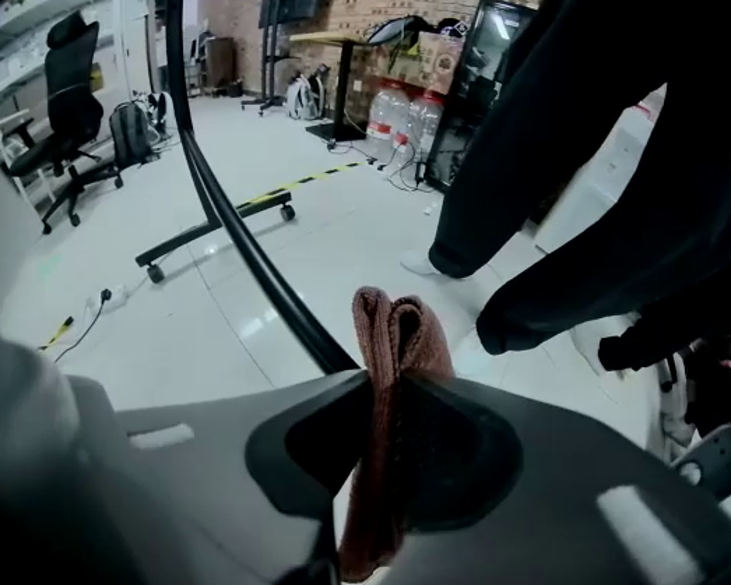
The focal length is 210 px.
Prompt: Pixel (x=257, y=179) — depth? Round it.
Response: 91 centimeters.

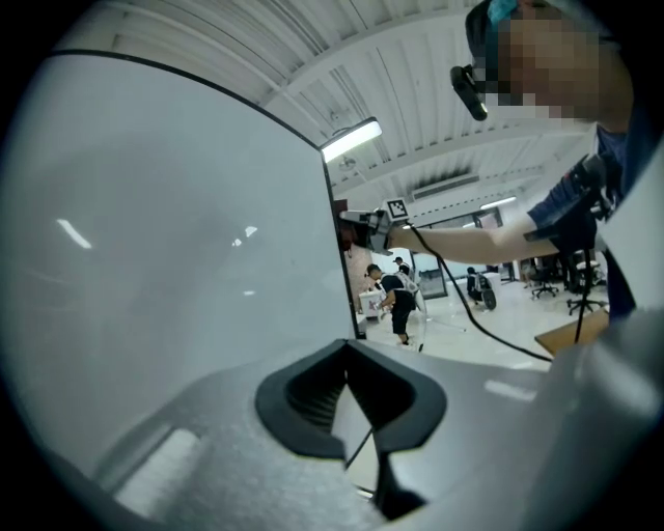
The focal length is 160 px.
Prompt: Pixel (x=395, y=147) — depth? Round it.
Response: 179 centimeters.

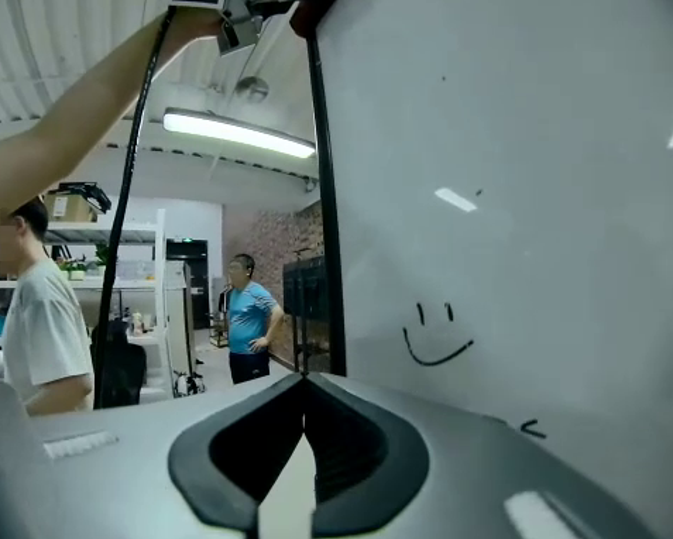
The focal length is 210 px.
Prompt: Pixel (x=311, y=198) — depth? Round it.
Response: 262 centimeters.

